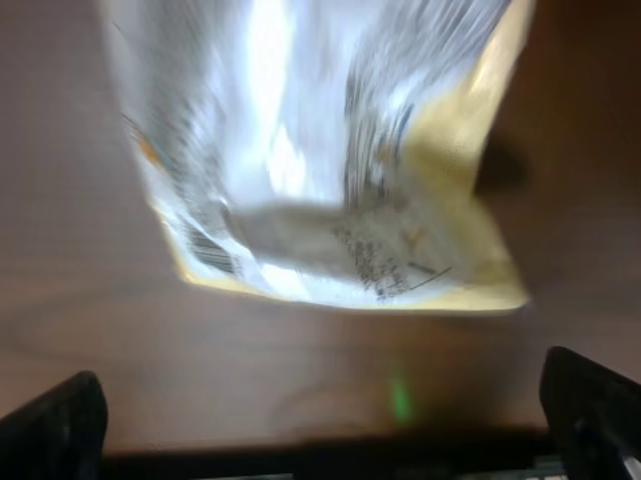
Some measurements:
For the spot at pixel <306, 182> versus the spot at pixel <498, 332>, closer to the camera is the spot at pixel <306, 182>.
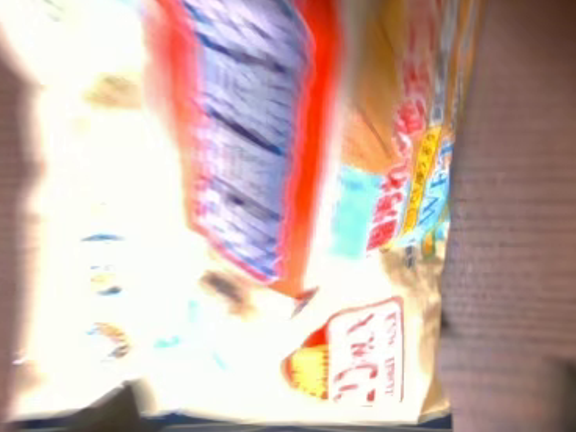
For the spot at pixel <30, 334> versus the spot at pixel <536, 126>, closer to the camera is the spot at pixel <536, 126>.
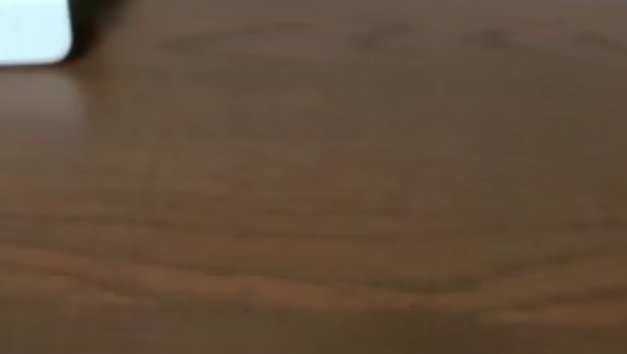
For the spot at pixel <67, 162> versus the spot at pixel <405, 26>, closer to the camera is the spot at pixel <67, 162>.
